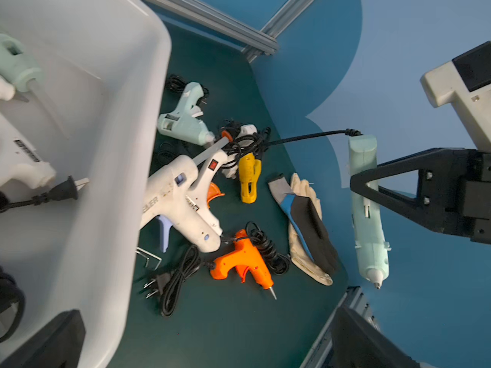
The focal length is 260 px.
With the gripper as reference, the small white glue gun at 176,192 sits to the left.
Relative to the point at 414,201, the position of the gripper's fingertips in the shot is lower.
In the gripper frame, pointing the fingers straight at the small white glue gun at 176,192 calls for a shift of 4.8cm to the left and 10.2cm down.
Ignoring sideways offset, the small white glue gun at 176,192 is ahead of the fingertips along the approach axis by 23.7cm.
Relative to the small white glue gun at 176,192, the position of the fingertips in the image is lower.
